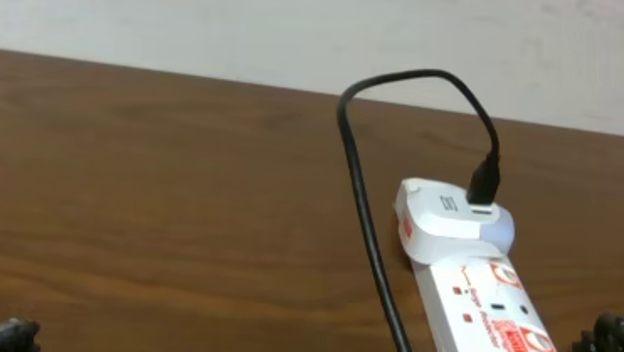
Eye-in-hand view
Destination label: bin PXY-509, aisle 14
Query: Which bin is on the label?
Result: Bin PXY-509
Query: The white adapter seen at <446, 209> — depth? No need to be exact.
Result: Approximately 0.35 m.
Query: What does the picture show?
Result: A black cable is plugged into a white power strip or adapter with red markings, resting on a brown wood-grain surface near a pale wall.
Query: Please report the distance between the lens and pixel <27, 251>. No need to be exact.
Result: Approximately 0.33 m.
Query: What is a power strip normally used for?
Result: It supplies electricity to several devices from one outlet.
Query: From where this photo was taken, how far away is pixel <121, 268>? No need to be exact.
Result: Approximately 0.33 m.
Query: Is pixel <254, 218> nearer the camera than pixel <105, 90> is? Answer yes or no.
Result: Yes.
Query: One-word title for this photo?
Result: Charging
